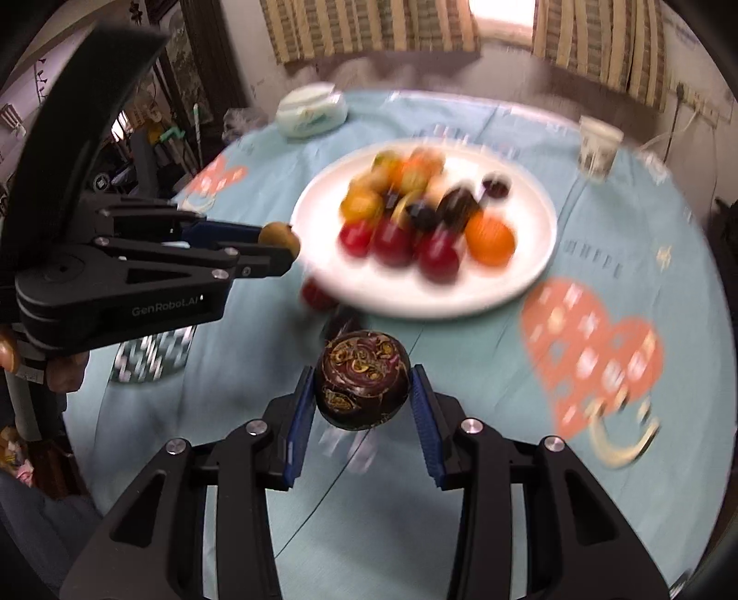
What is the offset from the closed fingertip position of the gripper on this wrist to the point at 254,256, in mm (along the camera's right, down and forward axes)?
(-59, -60, 10)

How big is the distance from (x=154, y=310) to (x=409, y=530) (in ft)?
0.590

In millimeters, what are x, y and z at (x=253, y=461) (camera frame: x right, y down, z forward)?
(-29, 42, 62)

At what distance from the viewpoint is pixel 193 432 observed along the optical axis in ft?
0.612

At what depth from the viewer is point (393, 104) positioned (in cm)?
49.6

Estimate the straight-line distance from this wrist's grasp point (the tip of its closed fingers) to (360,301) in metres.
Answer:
0.075

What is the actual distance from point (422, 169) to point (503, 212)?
0.094 meters

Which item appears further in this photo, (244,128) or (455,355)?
(244,128)

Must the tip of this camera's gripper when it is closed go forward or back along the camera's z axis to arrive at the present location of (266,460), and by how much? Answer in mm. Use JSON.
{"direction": "back", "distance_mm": 64}

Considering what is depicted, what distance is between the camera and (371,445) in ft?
0.561

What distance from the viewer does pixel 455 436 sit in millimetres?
74

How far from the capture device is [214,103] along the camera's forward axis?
110.6cm

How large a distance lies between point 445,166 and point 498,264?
16.6 centimetres

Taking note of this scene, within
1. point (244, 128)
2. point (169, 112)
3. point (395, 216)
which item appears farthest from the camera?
point (169, 112)

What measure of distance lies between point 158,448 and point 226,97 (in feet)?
5.482

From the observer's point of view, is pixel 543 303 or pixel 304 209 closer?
pixel 543 303

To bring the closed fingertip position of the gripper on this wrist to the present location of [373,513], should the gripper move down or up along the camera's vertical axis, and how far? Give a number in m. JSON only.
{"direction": "down", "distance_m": 0.098}

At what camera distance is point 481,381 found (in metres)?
0.180

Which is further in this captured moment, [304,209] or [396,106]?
[396,106]

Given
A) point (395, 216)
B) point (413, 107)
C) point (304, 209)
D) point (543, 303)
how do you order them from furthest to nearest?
point (413, 107) → point (304, 209) → point (395, 216) → point (543, 303)

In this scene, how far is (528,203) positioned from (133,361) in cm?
45.8

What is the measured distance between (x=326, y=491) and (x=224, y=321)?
0.178 m

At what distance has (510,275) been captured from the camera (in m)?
0.208

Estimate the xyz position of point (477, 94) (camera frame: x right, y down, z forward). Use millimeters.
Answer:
(415, -764, 781)

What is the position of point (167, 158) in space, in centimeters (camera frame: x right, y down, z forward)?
(-212.9, -154.4, 220.5)

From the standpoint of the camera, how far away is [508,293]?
176 mm

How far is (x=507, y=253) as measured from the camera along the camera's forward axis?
0.660 feet
